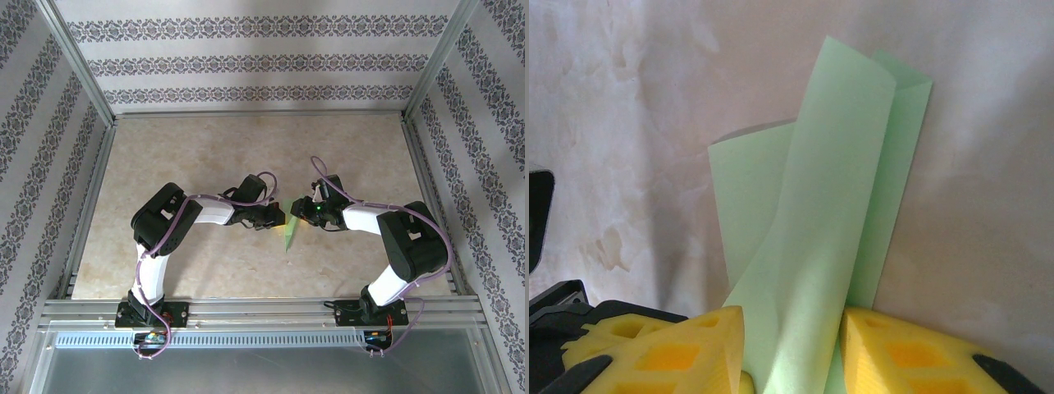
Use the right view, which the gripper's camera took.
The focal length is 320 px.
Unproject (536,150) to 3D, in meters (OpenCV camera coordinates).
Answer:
(-0.214, -0.042, 0.268)

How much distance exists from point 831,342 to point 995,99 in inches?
2.84

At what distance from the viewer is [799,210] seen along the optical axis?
0.303 feet

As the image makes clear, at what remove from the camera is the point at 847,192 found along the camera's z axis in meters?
0.082

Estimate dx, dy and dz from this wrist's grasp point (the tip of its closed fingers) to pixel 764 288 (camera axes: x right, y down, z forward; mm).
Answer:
(-10, -7, 13)

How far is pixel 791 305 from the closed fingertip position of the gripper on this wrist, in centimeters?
0.5

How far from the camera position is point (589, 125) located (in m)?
0.191

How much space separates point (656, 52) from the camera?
0.446 ft

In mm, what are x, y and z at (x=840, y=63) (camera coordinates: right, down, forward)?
(13, -35, 83)

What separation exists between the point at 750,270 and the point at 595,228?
0.483 ft

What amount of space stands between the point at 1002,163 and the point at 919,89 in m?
0.024

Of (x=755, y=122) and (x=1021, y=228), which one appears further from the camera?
(x=755, y=122)

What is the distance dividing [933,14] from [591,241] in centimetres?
23.0

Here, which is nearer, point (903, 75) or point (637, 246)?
point (903, 75)

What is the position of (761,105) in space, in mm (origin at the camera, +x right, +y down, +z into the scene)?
(-10, -30, 103)

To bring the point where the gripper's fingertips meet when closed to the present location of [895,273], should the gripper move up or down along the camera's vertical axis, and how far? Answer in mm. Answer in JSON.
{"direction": "up", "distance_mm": 17}

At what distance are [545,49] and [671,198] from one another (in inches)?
6.87

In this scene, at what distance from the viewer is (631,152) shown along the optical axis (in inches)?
6.40

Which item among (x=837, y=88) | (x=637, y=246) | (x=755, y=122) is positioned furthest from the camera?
(x=637, y=246)

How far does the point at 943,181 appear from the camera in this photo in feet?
0.236

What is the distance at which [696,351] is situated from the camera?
0.069 m

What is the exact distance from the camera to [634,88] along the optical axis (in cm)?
15.2

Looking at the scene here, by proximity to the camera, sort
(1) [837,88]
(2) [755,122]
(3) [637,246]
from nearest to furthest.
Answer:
1. (1) [837,88]
2. (2) [755,122]
3. (3) [637,246]

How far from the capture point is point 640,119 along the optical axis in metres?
0.152

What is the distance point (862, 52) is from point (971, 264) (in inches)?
2.21

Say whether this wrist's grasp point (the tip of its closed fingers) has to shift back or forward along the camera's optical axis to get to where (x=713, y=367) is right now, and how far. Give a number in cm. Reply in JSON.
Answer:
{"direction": "back", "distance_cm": 3.1}

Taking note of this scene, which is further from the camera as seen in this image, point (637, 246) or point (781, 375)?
point (637, 246)
